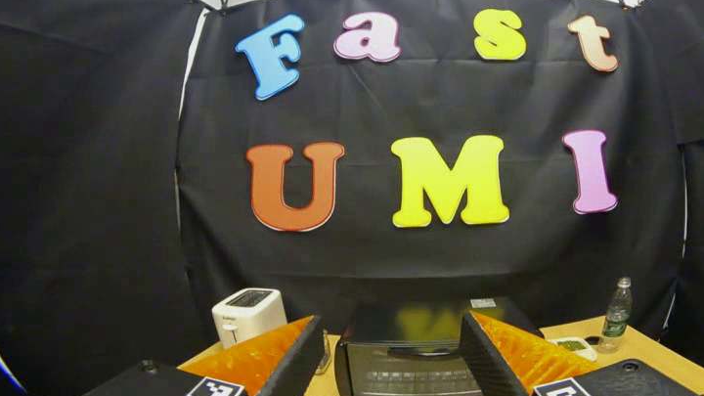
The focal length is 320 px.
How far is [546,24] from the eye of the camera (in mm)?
825

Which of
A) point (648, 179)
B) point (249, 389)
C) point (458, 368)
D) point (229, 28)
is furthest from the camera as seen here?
point (229, 28)

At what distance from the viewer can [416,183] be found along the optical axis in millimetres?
898

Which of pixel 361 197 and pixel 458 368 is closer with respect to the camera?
pixel 458 368

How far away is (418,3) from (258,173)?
875 millimetres

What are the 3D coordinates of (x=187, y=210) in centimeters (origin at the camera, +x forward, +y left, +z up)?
(103.1, 60.6, -5.9)

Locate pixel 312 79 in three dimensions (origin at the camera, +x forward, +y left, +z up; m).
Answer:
(0.959, 0.141, 0.438)

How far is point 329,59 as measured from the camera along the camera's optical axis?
949 mm

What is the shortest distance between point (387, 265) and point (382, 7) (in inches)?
39.24

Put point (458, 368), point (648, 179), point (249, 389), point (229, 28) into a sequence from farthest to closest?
point (229, 28) → point (648, 179) → point (458, 368) → point (249, 389)

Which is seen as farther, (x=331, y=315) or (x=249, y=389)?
(x=331, y=315)

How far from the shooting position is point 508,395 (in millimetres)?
70

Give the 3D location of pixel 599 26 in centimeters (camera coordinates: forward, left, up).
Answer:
(75.5, -95.1, 77.2)

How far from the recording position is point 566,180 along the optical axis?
80.1 centimetres

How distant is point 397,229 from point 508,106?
0.566 metres

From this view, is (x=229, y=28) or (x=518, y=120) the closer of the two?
(x=518, y=120)

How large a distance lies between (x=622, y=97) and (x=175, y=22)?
5.804ft

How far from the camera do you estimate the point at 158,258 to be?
94.2 cm

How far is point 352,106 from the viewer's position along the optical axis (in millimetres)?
931

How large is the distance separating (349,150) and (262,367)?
0.865 m

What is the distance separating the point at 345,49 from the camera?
3.038ft

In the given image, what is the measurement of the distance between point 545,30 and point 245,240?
1351 millimetres

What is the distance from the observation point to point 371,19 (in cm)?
91.6
